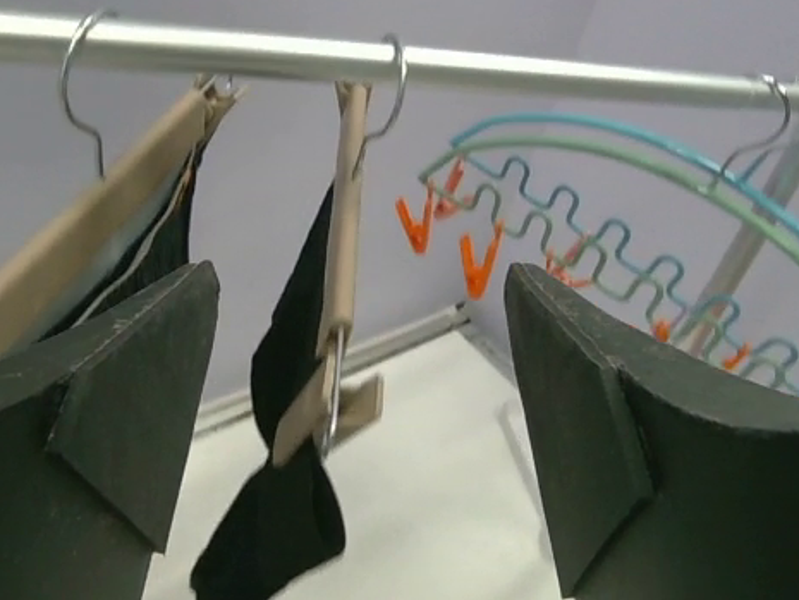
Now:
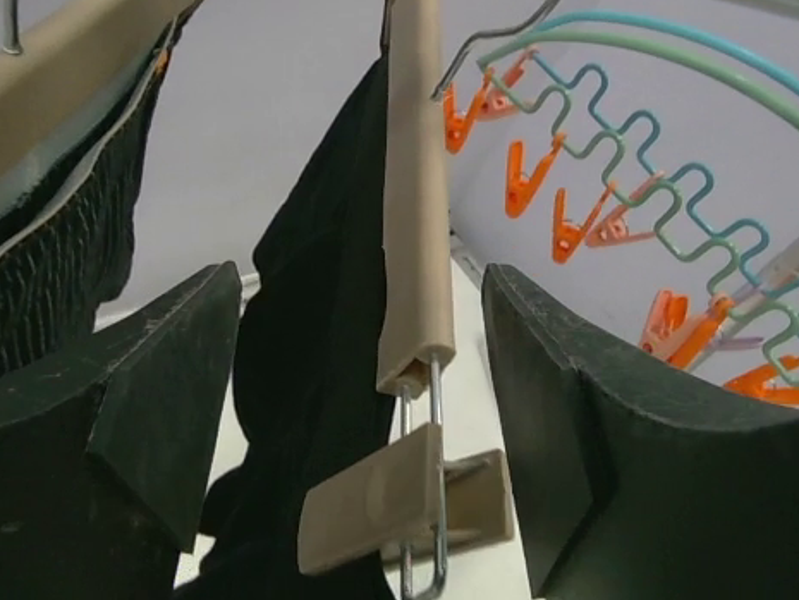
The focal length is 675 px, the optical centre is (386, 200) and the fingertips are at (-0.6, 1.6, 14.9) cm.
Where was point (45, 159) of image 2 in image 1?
[123, 243]
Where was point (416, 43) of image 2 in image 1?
[347, 145]
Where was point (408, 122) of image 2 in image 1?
[335, 201]
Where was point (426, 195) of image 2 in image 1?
[342, 230]
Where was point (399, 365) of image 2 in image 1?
[324, 336]
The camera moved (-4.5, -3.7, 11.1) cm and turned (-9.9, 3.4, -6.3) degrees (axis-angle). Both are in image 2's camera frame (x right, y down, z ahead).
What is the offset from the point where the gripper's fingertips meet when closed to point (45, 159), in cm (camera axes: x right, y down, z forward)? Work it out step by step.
In image 1: (123, 243)
Lens distortion: small
With the camera's turn undone = (123, 243) rotated by (9.9, -3.4, 6.3) degrees = (77, 93)
Shift in y = 93 - 159 = -66 px
Pixels from centre = 93 - 200 = -107 px
Depth = (focal length * move down - pixels from centre * move ahead) / shift = (675 * (-3.7) - (-107) * 11.1) / (-66) = (-2497.5 - (-1187.7)) / (-66) = -1309.8 / (-66) = 19.8 cm
Right of the camera = (x - centre x) * depth / focal length = (45 - 386) * 19.8 / 675 = -10.0 cm
Down from the camera = (y - centre y) * depth / focal length = (159 - 200) * 19.8 / 675 = -1.2 cm
From the fingertips = (right, down, depth) - fingertips = (-10.0, -1.2, 19.8) - (-0.6, 1.6, 14.9) = (-9.4, -2.8, 4.9) cm
Between the fingers? no
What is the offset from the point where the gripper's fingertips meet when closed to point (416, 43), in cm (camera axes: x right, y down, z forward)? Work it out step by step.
In image 1: (347, 145)
Lens distortion: small
With the camera's turn undone = (347, 145) rotated by (9.9, -3.4, 6.3) degrees = (318, 18)
Shift in x = 318 - 416 = -98 px
Pixels from centre = 318 - 386 = -68 px
Depth = (focal length * move right - pixels from centre * move ahead) / shift = (675 * (-4.5) - (-68) * 11.1) / (-98) = (-3037.5 - (-754.8)) / (-98) = -2282.7 / (-98) = 23.3 cm
Right of the camera = (x - centre x) * depth / focal length = (416 - 386) * 23.3 / 675 = 1.0 cm
Down from the camera = (y - centre y) * depth / focal length = (43 - 200) * 23.3 / 675 = -5.4 cm
From the fingertips = (right, down, depth) - fingertips = (1.0, -5.4, 23.3) - (-0.6, 1.6, 14.9) = (1.6, -7.0, 8.4) cm
Between the fingers? no
